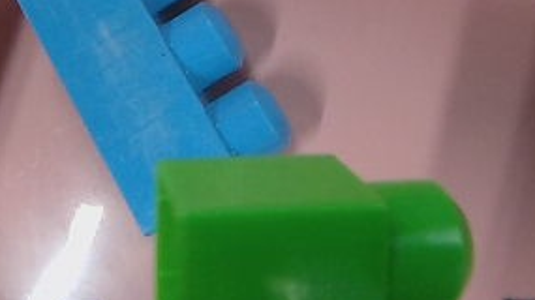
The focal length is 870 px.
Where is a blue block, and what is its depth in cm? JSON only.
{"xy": [137, 68], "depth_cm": 28.7}
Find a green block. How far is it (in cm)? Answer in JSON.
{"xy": [288, 259], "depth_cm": 14.7}
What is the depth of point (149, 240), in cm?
31.6
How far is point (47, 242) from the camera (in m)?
0.321
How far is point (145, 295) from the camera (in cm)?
31.3
